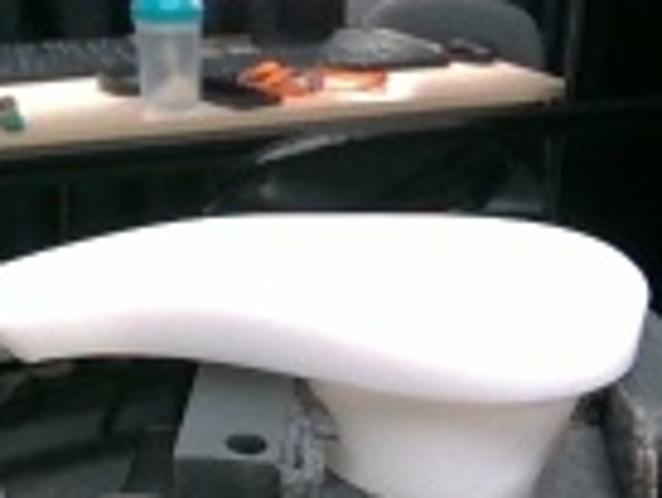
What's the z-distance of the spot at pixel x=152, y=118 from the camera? About 131.0 cm from the camera.
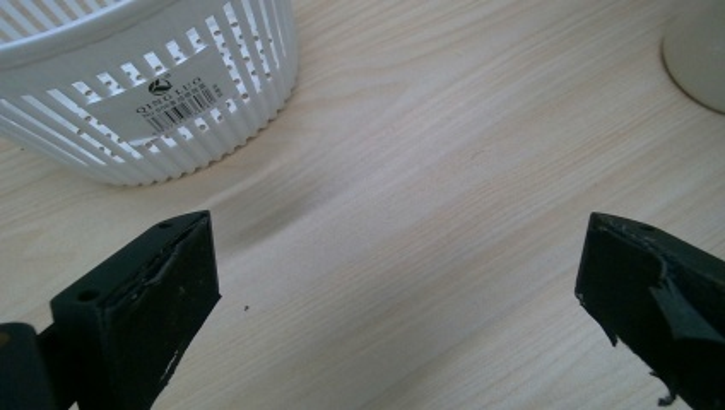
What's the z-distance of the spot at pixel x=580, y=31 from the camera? About 22.6 cm from the camera.
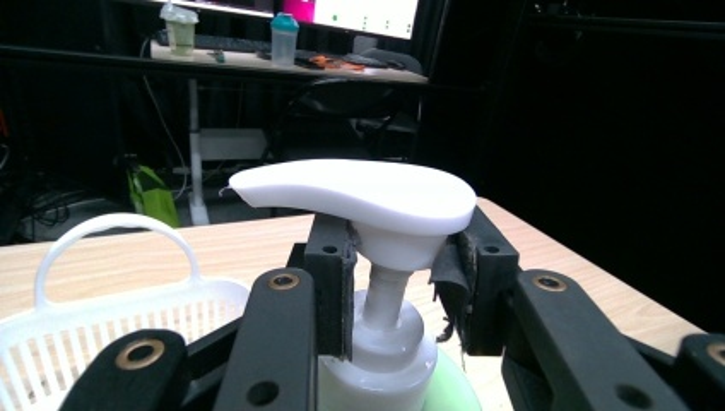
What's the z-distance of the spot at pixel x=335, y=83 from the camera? About 112.8 cm from the camera.
